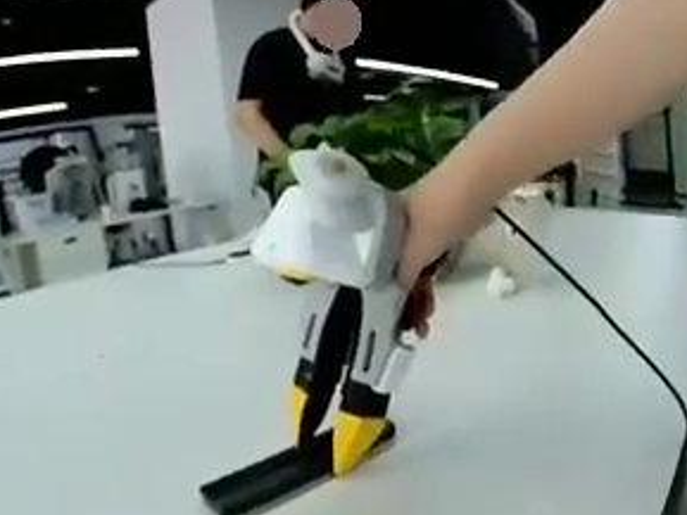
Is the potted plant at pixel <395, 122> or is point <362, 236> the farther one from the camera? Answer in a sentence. Between point <362, 236> and the potted plant at pixel <395, 122>, the one that lies farther from the camera is the potted plant at pixel <395, 122>.
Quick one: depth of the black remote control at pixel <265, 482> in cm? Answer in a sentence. The depth of the black remote control at pixel <265, 482> is 29.8 centimeters.
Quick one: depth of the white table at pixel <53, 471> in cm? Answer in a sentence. From where the picture was taken, the white table at pixel <53, 471> is about 32.2 centimeters away.
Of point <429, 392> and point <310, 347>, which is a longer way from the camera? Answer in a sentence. Comparing how far point <429, 392> and point <310, 347> are from the camera, the farther is point <429, 392>.
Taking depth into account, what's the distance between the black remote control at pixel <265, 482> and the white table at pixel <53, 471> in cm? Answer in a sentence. Taking depth into account, the black remote control at pixel <265, 482> and the white table at pixel <53, 471> are 18.0 centimeters apart.
